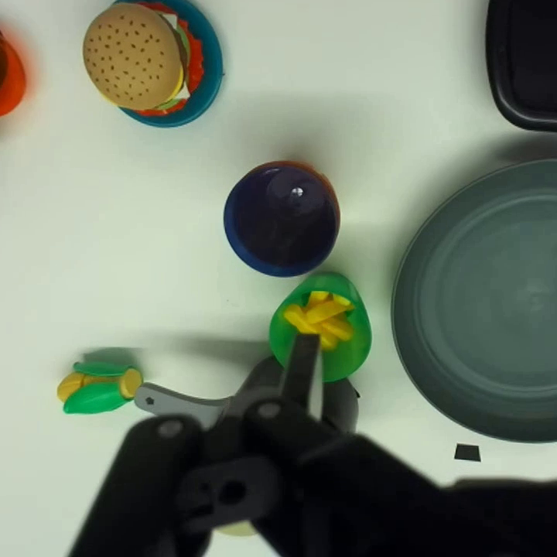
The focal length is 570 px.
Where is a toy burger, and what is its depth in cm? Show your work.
Position in the image: (151, 39)
Opposite edges: (85, 65), (221, 62)
Apparent size = √((221 − 85)² + (65 − 62)²) = 136 px
Real size ≈ 9.4 cm
Depth = focal length × real size ÷ apparent size = 570 × 9.4 ÷ 136 = 39.4 cm
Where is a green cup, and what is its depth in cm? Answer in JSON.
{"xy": [343, 360], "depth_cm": 44.8}
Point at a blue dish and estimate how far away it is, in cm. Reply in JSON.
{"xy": [202, 95], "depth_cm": 43.2}
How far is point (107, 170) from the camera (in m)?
0.47
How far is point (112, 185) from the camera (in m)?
0.47
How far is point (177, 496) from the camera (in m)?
0.09
